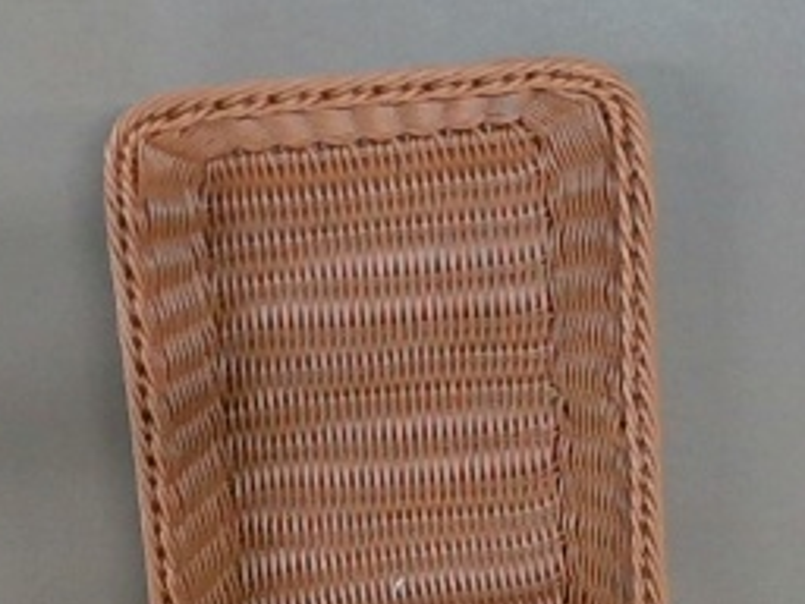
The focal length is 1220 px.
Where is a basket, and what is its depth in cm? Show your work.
Position in the image: (385, 322)
Edges: (137, 446), (654, 403)
Apparent size = √((654 − 137)² + (446 − 403)²) = 519 px
True size ≈ 24.1 cm
Depth = focal length × true size / apparent size = 1220 × 24.1 / 519 = 56.7 cm
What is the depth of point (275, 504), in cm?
63.3
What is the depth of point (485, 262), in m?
0.604
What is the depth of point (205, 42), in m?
0.597
